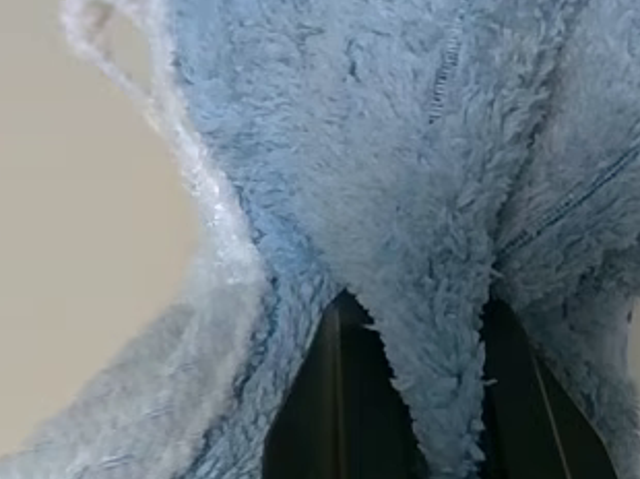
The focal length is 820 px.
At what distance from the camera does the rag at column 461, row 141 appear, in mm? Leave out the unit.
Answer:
120
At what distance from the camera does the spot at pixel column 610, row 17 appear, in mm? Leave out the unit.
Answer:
128
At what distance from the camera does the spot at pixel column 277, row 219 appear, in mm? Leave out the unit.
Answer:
128
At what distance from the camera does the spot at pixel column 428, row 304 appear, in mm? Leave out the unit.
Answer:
111
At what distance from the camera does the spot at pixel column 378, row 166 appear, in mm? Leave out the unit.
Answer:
122
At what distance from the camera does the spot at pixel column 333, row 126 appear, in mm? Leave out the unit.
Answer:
126
